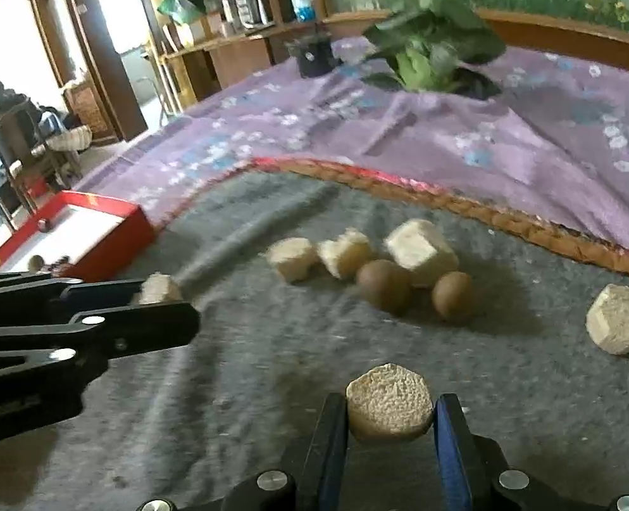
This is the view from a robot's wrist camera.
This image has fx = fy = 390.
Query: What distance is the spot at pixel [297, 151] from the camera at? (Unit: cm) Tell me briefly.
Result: 34.5 centimeters from the camera.
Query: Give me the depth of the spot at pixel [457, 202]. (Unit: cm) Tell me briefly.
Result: Roughly 22.2 centimeters.
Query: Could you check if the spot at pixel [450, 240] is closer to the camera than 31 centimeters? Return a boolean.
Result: true
